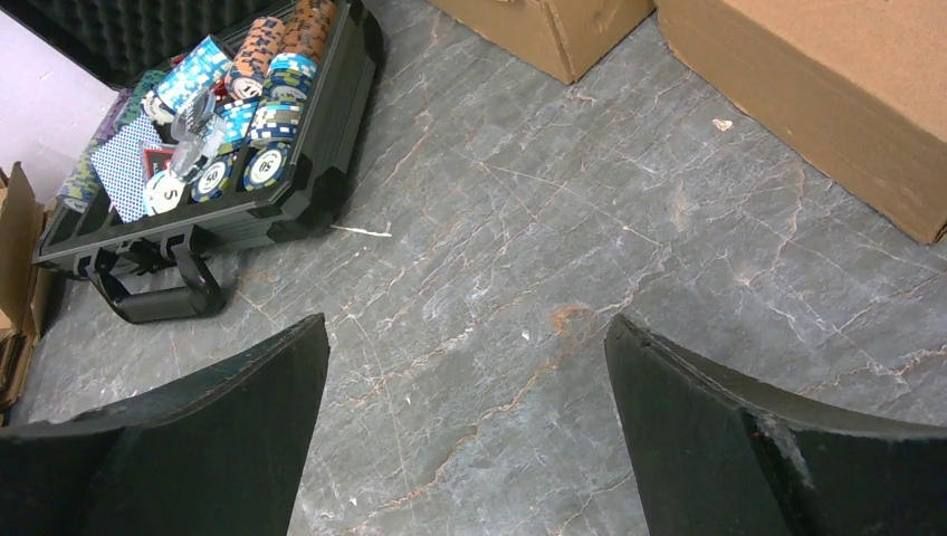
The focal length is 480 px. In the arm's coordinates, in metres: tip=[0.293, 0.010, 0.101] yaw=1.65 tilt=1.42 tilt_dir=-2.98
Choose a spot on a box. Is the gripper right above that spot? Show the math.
Box: pixel (826, 67)
Spot straight below the gripper: (560, 393)
Error right in the picture ~ 0.128 m
Error up in the picture ~ 0.094 m
Picture right, in the arm's axes = (cos(yaw), sin(yaw)) = (cos(1.65), sin(1.65)) = (-0.079, 0.997)
Picture up, in the arm's axes = (-sin(yaw), cos(yaw)) = (-0.997, -0.079)
Move = error right * picture right + error up * picture up = 0.128 * (-0.079, 0.997) + 0.094 * (-0.997, -0.079) = (-0.104, 0.120) m
Goal = tip + move = (0.293, 0.010) + (-0.104, 0.120) = (0.189, 0.130) m
Distance to move = sqrt((-0.104)**2 + 0.120**2) = 0.159 m
Lined up (within 0.02 m)? 0.159 >= 0.02, so no
